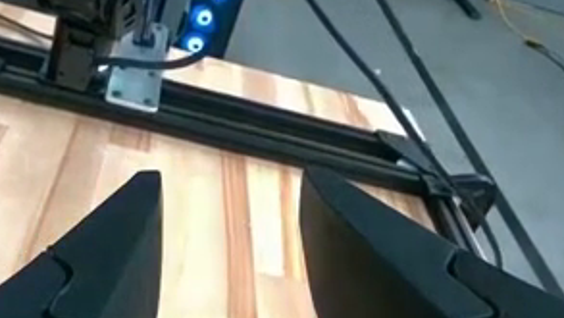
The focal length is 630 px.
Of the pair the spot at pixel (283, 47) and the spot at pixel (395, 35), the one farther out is the spot at pixel (395, 35).
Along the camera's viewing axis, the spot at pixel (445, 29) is 4.04m out.
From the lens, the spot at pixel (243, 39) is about 2.91m away.
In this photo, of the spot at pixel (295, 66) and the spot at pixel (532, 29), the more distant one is the spot at pixel (532, 29).
